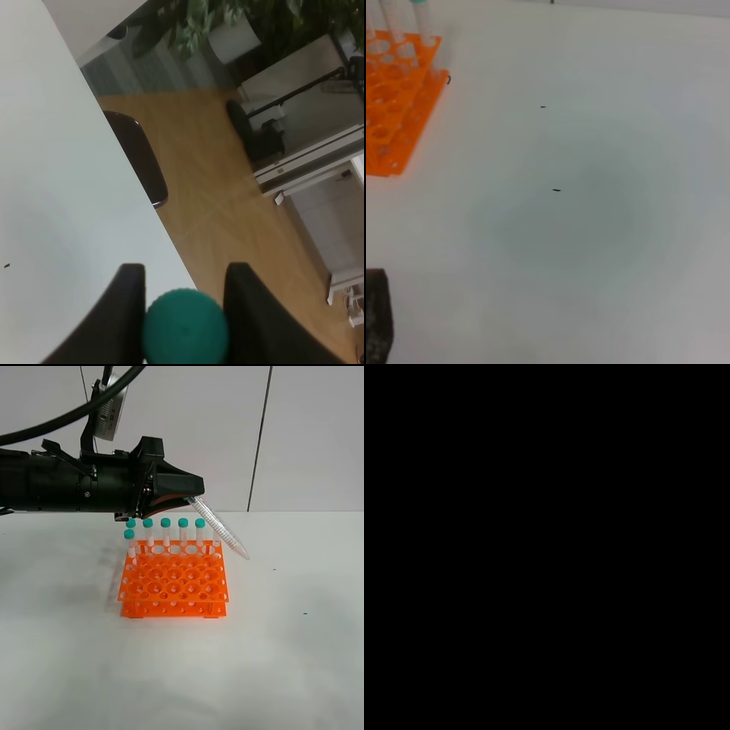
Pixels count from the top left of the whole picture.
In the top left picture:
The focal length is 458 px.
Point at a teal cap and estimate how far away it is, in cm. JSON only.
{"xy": [184, 334], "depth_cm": 10.2}
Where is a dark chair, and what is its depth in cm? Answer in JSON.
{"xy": [140, 164], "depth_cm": 121.2}
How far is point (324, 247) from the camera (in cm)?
422.7
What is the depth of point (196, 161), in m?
2.779
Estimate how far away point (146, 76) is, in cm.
266.2
